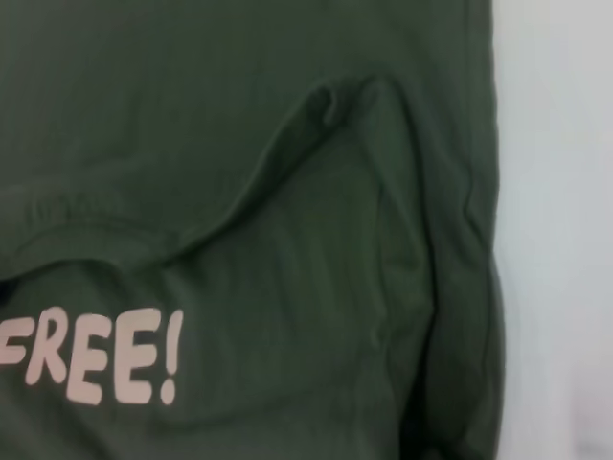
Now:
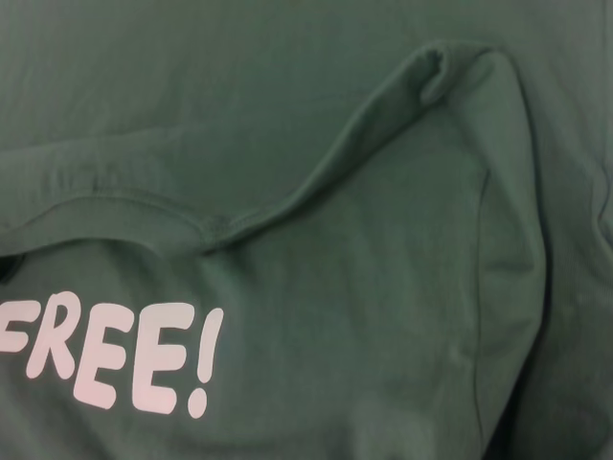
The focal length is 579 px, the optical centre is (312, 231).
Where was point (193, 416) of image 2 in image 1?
[166, 403]
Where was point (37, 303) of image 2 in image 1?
[31, 319]
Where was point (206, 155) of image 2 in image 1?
[160, 180]
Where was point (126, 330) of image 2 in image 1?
[106, 335]
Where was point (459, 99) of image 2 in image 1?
[357, 118]
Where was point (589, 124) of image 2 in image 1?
[455, 133]
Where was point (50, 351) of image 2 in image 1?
[45, 360]
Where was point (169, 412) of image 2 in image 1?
[146, 402]
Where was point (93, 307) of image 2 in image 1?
[77, 318]
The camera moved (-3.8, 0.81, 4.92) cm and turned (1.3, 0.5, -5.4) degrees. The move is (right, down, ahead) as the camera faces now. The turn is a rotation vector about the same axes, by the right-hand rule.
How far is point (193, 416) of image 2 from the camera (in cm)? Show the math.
In image 1: (166, 403)
Lens distortion: small
Corrected for the turn = (166, 403) rotated by (-1.3, -0.5, 5.4) degrees = (143, 403)
Parallax in x = 143 - 193 = -50 px
Pixels from centre = 143 - 312 = -169 px
Depth = (focal length * move right - pixels from centre * move ahead) / parallax = (579 * (-3.8) - (-169) * 4.92) / (-50) = (-2200.2 - (-831.48)) / (-50) = -1368.72 / (-50) = 27.4 cm
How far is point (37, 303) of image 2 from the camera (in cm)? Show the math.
In image 1: (31, 319)
Lens distortion: small
Corrected for the turn = (31, 319) rotated by (-1.3, -0.5, 5.4) degrees = (16, 306)
Parallax in x = 16 - 37 = -21 px
Pixels from centre = 16 - 312 = -296 px
Depth = (focal length * move right - pixels from centre * move ahead) / parallax = (579 * (-3.8) - (-296) * 4.92) / (-21) = (-2200.2 - (-1456.32)) / (-21) = -743.88 / (-21) = 35.4 cm
